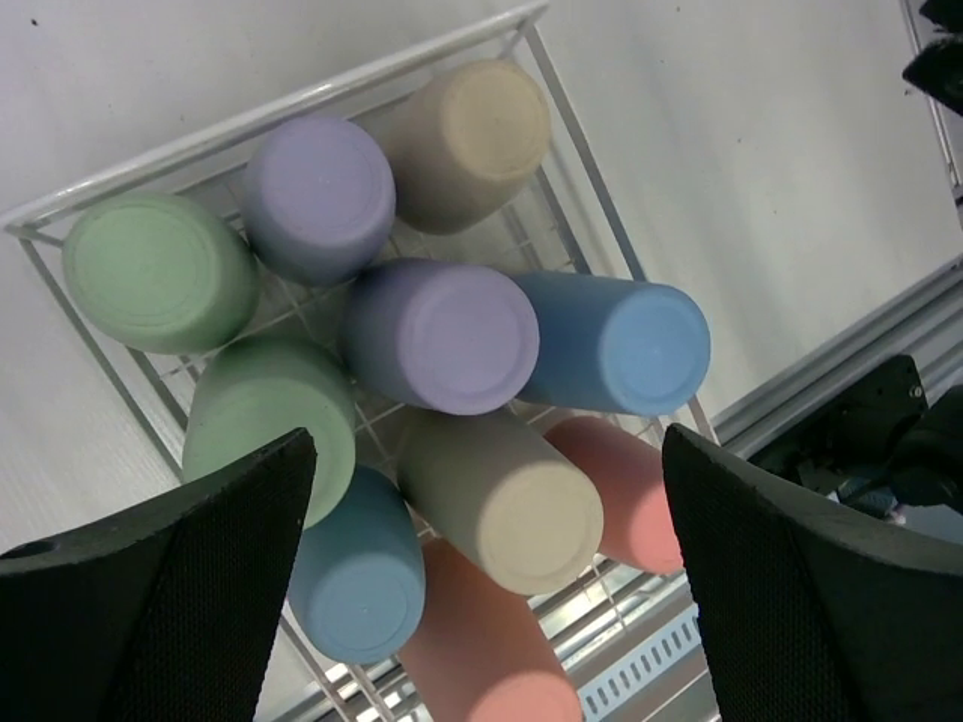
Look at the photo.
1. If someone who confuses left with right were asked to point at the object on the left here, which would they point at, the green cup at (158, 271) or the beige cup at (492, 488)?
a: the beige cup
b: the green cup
a
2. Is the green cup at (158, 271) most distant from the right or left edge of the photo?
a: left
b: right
b
